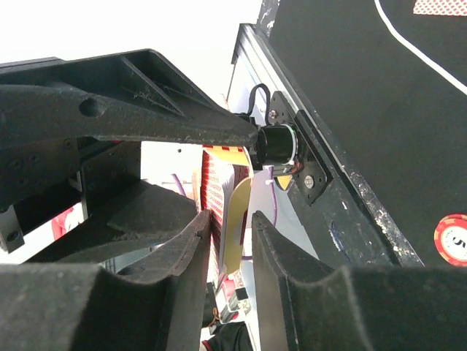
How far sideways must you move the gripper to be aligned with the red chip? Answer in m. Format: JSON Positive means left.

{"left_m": -0.180}

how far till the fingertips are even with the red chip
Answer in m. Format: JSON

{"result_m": 0.037}

